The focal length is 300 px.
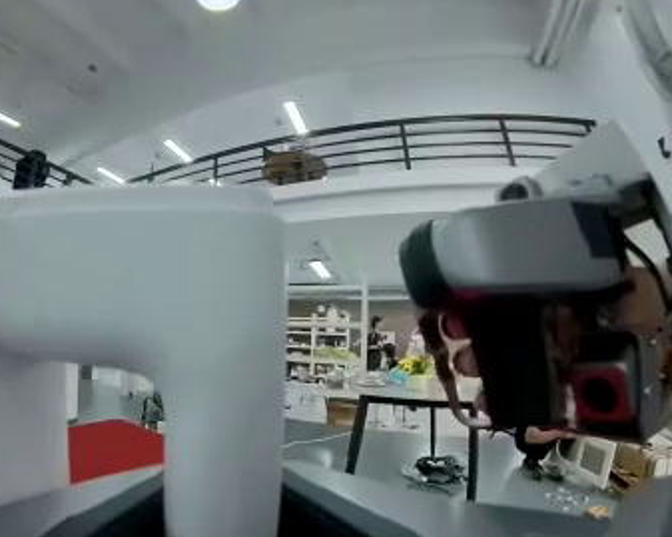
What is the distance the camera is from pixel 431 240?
94 millimetres

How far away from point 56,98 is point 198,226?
618.4 centimetres

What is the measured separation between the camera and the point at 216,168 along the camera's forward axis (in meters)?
4.29

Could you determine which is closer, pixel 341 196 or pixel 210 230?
pixel 210 230

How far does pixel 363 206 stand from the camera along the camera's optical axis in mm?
3609

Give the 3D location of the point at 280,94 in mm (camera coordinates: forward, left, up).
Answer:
(4248, 663, 2564)

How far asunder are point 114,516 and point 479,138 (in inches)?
187.69

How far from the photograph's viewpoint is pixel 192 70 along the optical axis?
3825 millimetres

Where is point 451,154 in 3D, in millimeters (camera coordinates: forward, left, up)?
(3981, -1500, 1436)

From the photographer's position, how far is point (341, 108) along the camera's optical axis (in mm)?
4409

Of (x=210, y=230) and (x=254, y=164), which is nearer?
(x=210, y=230)

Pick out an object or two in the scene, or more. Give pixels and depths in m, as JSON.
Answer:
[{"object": "handle", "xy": [214, 500], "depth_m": 0.048}]

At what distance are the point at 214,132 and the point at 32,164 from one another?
281.9 cm

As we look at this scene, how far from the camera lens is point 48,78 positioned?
3040 mm

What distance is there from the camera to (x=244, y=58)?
3.86 m

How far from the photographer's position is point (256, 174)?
428.3cm

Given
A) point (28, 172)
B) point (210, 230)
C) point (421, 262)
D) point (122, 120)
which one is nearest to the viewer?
point (210, 230)

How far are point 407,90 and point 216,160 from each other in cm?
289.1
